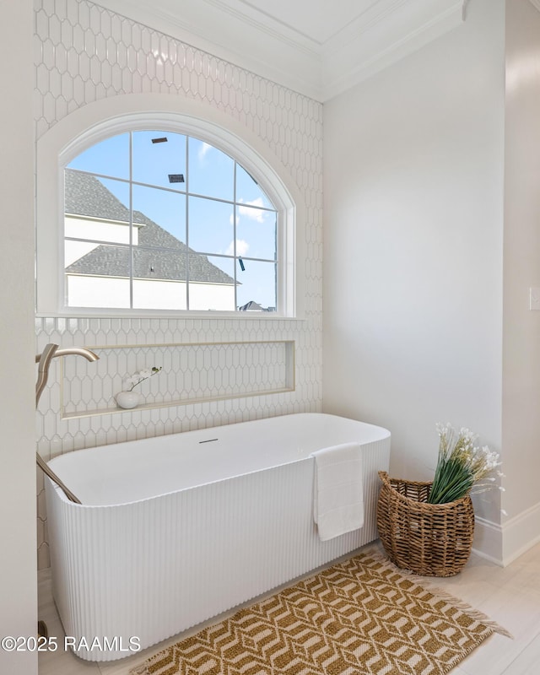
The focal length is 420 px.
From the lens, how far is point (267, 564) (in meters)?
1.85

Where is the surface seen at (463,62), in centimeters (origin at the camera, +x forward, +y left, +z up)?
(228, -105, 148)

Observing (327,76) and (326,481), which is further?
(327,76)

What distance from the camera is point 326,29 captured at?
2.72 meters

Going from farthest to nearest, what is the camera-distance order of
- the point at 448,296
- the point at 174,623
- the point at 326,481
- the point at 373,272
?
the point at 373,272
the point at 448,296
the point at 326,481
the point at 174,623

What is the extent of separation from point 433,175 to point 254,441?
6.28 ft

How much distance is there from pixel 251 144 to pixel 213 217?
53 centimetres

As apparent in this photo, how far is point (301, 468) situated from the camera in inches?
76.4

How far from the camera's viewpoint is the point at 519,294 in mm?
2250

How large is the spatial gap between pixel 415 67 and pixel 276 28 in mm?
903

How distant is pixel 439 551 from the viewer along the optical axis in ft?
6.63

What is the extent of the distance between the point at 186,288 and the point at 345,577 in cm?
183

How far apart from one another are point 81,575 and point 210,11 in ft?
9.51

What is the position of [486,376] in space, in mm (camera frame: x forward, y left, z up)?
(2213, -1134, -206)

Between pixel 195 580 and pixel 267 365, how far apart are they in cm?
154

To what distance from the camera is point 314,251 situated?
3.17 metres

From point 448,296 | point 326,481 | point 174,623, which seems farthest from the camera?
point 448,296

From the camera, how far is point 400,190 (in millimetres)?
2633

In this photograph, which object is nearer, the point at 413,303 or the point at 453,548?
the point at 453,548

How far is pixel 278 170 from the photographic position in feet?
9.52

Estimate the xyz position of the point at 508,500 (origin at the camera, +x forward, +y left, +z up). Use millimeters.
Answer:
(2199, -1241, -850)

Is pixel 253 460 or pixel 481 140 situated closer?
pixel 481 140

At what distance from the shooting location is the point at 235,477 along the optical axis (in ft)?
5.72
